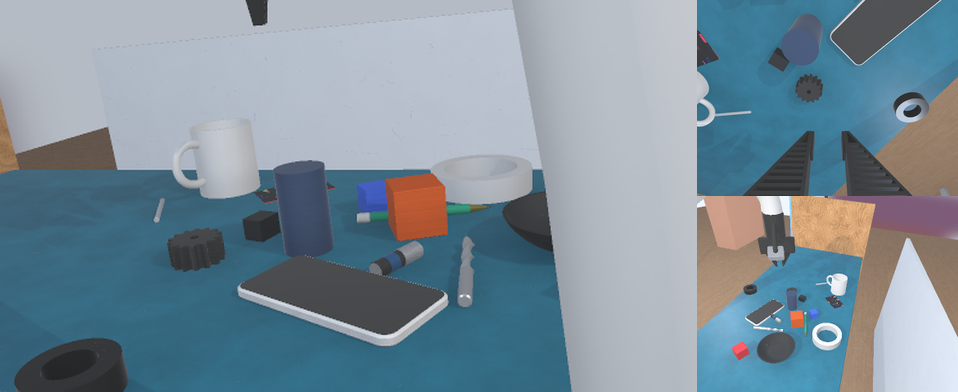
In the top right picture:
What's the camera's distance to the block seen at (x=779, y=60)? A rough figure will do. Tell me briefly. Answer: The block seen at (x=779, y=60) sits 28cm from the camera.
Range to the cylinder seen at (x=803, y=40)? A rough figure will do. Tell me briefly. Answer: The cylinder seen at (x=803, y=40) sits 20cm from the camera.
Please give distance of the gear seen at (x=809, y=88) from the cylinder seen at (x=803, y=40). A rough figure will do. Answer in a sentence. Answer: A string stretched from the gear seen at (x=809, y=88) to the cylinder seen at (x=803, y=40) would measure 11cm.
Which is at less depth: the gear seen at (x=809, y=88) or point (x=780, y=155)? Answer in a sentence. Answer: Of the gear seen at (x=809, y=88) and point (x=780, y=155), the lower depth value goes to the gear seen at (x=809, y=88).
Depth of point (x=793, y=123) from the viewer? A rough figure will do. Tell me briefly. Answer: The depth of point (x=793, y=123) is 39cm.
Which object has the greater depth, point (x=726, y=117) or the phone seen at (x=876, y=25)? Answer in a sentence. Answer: Of the pair point (x=726, y=117) and the phone seen at (x=876, y=25), the one farther out is point (x=726, y=117).
